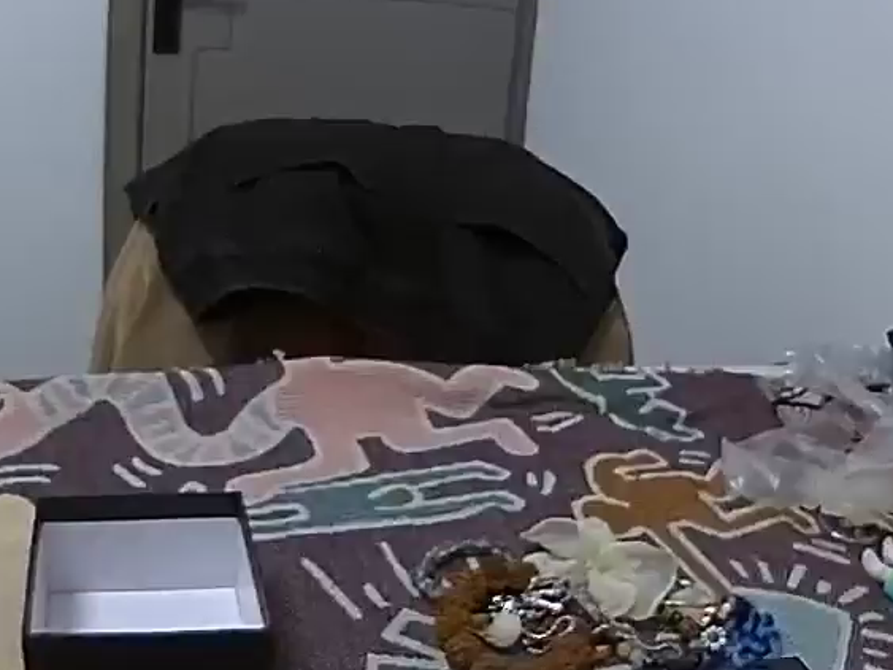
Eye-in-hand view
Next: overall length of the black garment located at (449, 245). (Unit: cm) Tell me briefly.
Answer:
I make the black garment located at (449, 245) about 48.5 centimetres.
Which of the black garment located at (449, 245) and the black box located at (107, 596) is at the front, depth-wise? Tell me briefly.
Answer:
The black box is the nearer one.
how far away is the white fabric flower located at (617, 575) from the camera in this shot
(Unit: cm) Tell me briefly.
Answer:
Roughly 50.5 centimetres from the viewpoint.
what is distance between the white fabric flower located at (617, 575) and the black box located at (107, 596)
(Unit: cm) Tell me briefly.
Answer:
The distance is about 26.9 centimetres.
